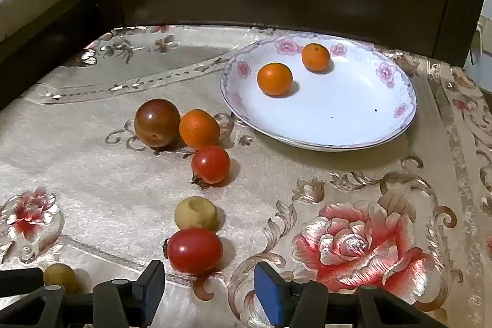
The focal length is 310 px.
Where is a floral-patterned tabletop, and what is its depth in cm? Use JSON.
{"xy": [355, 187], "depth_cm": 21.6}
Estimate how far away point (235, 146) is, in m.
0.26
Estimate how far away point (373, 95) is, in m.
0.26
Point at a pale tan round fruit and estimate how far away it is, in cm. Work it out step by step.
Position in the image: (195, 213)
Endpoints: (175, 211), (218, 215)
Span in pixels = sqrt((218 - 175)^2 + (215 - 211)^2) = 43 px
Actual span: about 2.9 cm
Distance from the camera = focal length * actual span / span in pixels = 310 * 2.9 / 43 = 20.9 cm
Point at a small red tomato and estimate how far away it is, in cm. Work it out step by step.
Position in the image: (210, 164)
Endpoints: (191, 165), (231, 165)
Span in pixels = 231 - 191 = 40 px
Actual span: about 3.0 cm
Distance from the camera = focal length * actual span / span in pixels = 310 * 3.0 / 40 = 23.2 cm
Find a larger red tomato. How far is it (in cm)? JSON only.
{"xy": [195, 250], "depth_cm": 18.1}
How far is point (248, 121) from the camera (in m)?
0.23
